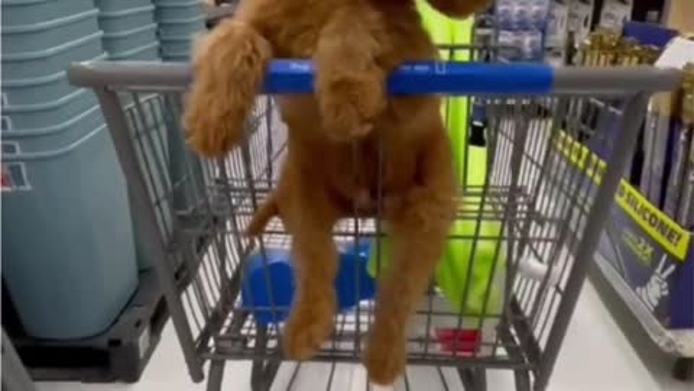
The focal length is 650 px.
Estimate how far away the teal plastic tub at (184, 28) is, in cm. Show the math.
Endpoints: (158, 31), (204, 27)
True size ~ 9.3 cm
Size in the image = sqrt((204 - 158)**2 + (31 - 27)**2) = 46 px
Depth = focal length * true size / size in the image = 650 * 9.3 / 46 = 131.4 cm
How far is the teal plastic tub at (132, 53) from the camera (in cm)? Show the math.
Endpoints: (108, 54), (159, 50)
True size ~ 9.0 cm
Size in the image = sqrt((159 - 108)**2 + (54 - 50)**2) = 51 px
Depth = focal length * true size / size in the image = 650 * 9.0 / 51 = 114.7 cm
